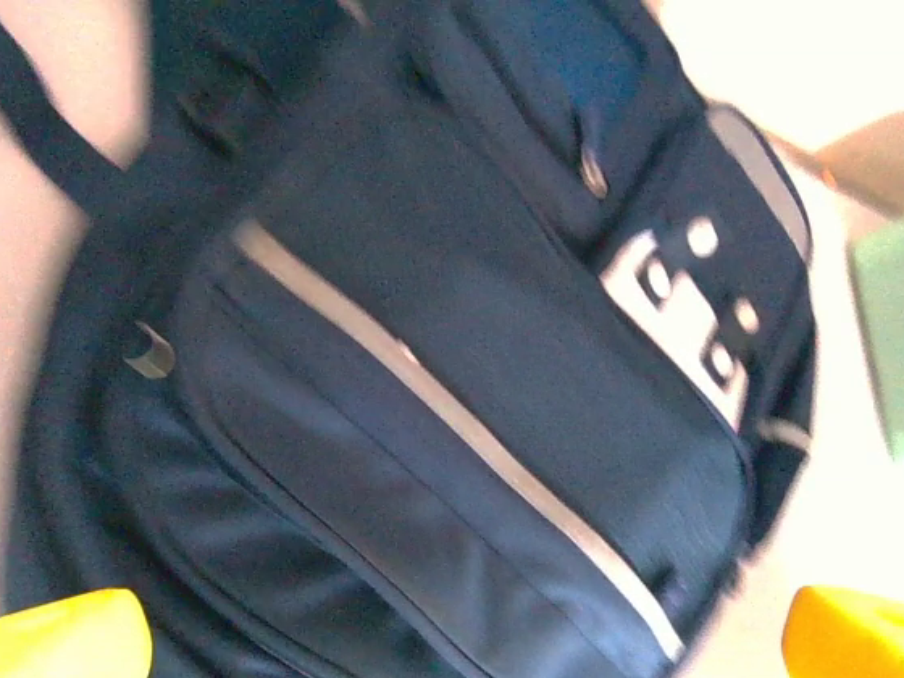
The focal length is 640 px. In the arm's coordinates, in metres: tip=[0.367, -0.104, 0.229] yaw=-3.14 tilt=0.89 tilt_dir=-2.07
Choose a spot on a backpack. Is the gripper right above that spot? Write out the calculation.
Backpack: pixel (423, 418)
Where the gripper would land: (265, 591)
Error right in the picture ≈ 0.040 m
Error up in the picture ≈ 0.054 m
Picture right, in the arm's axes = (cos(yaw), sin(yaw)) = (cos(-3.14), sin(-3.14)) = (-1.000, -0.002)
Picture up, in the arm's axes = (-sin(yaw), cos(yaw)) = (0.002, -1.000)
Move = error right * picture right + error up * picture up = 0.040 * (-1.000, -0.002) + 0.054 * (0.002, -1.000) = (-0.040, -0.054) m
Goal = tip + move = (0.367, -0.104) + (-0.040, -0.054) = (0.327, -0.158) m
Distance to move = sqrt((-0.040)^2 + (-0.054)^2) = 0.067 m
Lined up (within 0.02 m)? 0.067 >= 0.02, so no
